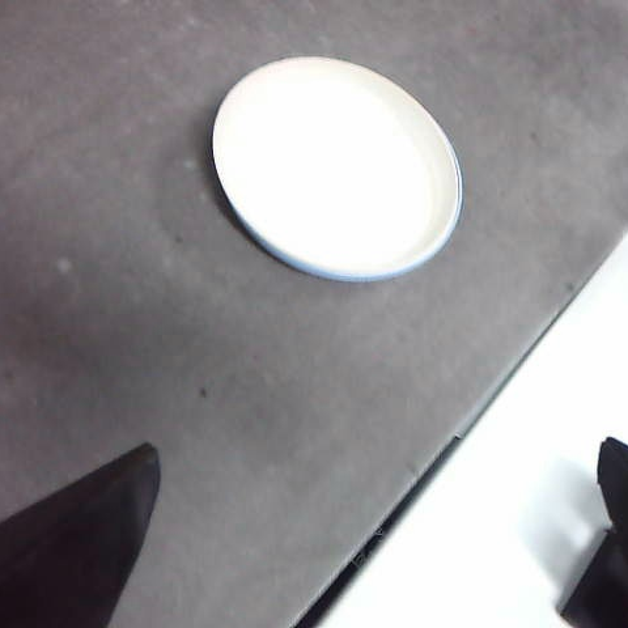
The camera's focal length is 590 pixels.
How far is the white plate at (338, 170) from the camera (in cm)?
47.9
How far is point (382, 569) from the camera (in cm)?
40.7
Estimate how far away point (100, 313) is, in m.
0.422
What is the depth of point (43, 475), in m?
0.378
